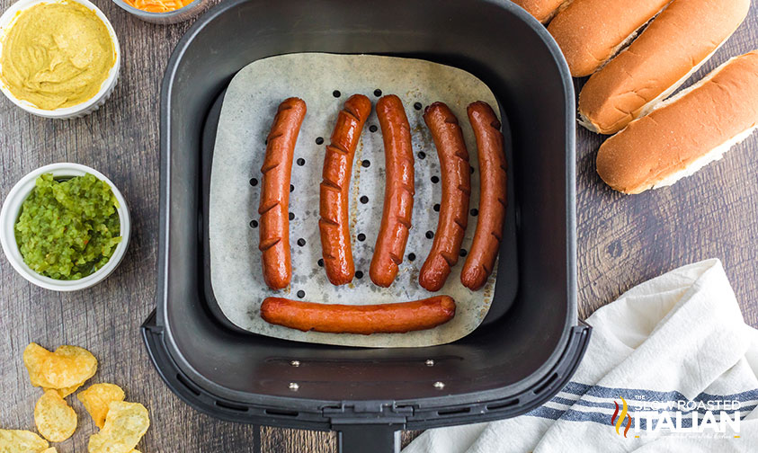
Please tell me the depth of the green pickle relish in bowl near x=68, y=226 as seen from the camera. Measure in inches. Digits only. 23.0
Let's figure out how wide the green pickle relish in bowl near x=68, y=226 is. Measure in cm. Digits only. 7.7
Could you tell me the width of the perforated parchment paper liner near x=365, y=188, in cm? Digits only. 20.6
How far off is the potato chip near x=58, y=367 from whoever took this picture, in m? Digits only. 0.610
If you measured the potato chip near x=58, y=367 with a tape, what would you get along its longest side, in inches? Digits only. 2.0
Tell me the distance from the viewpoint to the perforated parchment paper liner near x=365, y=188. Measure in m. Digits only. 0.627
